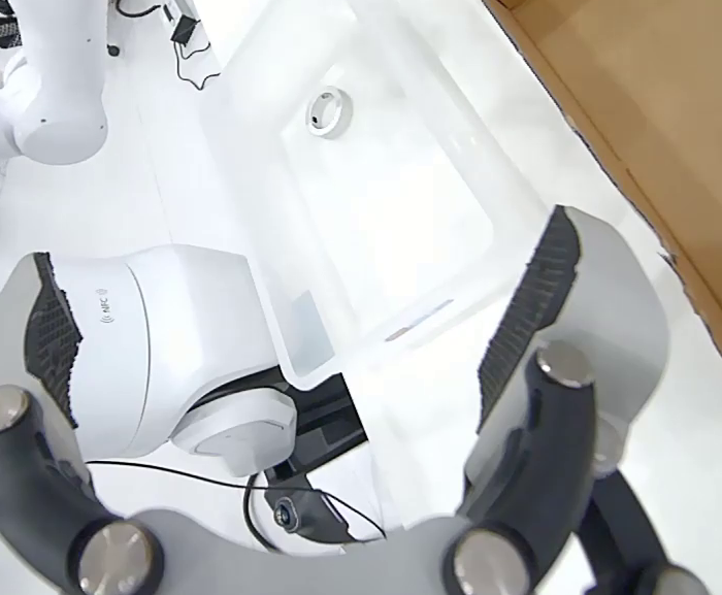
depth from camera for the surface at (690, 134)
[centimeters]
28.3 cm
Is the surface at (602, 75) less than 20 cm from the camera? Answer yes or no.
No
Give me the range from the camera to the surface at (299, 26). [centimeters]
41.3 cm
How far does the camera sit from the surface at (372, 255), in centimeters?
44.3 cm
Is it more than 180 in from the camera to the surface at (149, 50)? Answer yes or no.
No
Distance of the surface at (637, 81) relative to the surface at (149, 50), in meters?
2.540 m
